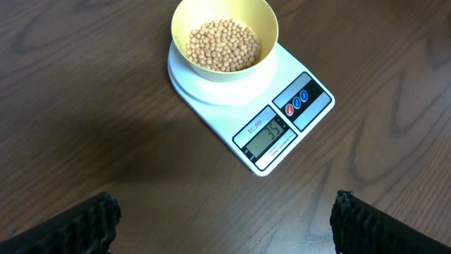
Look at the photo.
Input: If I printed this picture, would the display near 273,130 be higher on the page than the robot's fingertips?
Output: Yes.
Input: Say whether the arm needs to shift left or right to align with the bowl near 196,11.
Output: Left.
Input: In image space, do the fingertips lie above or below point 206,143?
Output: Below.
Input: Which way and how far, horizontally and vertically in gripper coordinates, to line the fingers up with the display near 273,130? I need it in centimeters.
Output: Right by 5.8 centimeters, then down by 5.9 centimeters.
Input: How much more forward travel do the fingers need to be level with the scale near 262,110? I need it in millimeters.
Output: 200 millimeters.
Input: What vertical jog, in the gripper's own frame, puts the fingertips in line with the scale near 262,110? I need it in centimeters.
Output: Down by 3.7 centimeters.
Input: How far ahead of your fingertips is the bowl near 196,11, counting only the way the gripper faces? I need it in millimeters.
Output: 237 millimeters.
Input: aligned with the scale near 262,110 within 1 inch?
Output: No.
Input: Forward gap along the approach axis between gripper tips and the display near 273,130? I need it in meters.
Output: 0.185 meters.
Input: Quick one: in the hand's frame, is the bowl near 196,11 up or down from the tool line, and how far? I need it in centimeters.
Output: Up by 7.6 centimeters.
